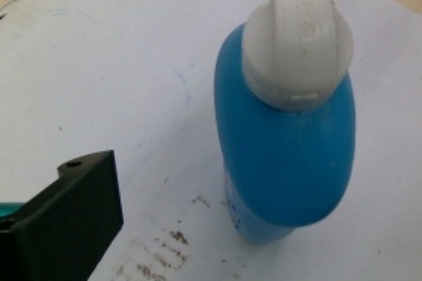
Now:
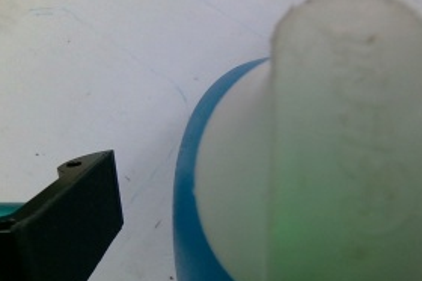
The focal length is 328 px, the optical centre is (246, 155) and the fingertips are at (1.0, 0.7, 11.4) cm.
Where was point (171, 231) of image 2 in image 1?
[177, 185]
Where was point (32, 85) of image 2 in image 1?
[53, 72]
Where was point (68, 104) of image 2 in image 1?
[85, 87]
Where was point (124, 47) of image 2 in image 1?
[131, 41]
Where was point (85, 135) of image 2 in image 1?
[101, 112]
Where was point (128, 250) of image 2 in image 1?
[142, 201]
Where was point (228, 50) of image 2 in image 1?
[217, 42]
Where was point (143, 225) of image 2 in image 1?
[154, 182]
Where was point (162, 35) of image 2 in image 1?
[162, 31]
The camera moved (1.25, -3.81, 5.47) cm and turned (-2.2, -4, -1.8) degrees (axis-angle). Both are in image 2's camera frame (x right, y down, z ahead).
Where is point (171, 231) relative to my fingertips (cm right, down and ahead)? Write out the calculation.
Match in image 1: (177, 185)
Lens distortion: small
Without the rotation = (177, 185) rotated by (2.2, 4, 1.8) degrees = (200, 170)
Shift in y = 170 − 231 = -61 px
Pixels from centre = 170 − 155 = 15 px
Depth = (focal length × move down − pixels from centre × move ahead) ÷ shift = (328 × (-3.81) − 15 × 5.47) ÷ (-61) = (-1249.68 − 82.05) ÷ (-61) = -1331.73 ÷ (-61) = 21.8 cm
Right of the camera = (x − centre x) × depth ÷ focal length = (171 − 246) × 21.8 ÷ 328 = -5.0 cm
Down from the camera = (y − centre y) × depth ÷ focal length = (231 − 155) × 21.8 ÷ 328 = 5.1 cm
From the fingertips = (right, down, depth) − fingertips = (-5.0, 5.1, 21.8) − (1.0, 0.7, 11.4) = (-6.0, 4.4, 10.4) cm
Between the fingers? no
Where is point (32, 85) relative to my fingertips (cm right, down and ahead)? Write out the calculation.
Match in image 1: (53, 72)
Lens distortion: small
Without the rotation = (53, 72) rotated by (2.2, 4, 1.8) degrees = (84, 56)
Shift in x = 84 − 32 = 52 px
Pixels from centre = 84 − 246 = -162 px
Depth = (focal length × move right − pixels from centre × move ahead) ÷ shift = (328 × 1.25 − (-162) × 5.47) ÷ 52 = (410 − (-886.14)) ÷ 52 = 1296.14 ÷ 52 = 24.9 cm
Right of the camera = (x − centre x) × depth ÷ focal length = (32 − 246) × 24.9 ÷ 328 = -16.2 cm
Down from the camera = (y − centre y) × depth ÷ focal length = (85 − 155) × 24.9 ÷ 328 = -5.3 cm
From the fingertips = (right, down, depth) − fingertips = (-16.2, -5.3, 24.9) − (1.0, 0.7, 11.4) = (-17.2, -6.0, 13.5) cm
Between the fingers? no
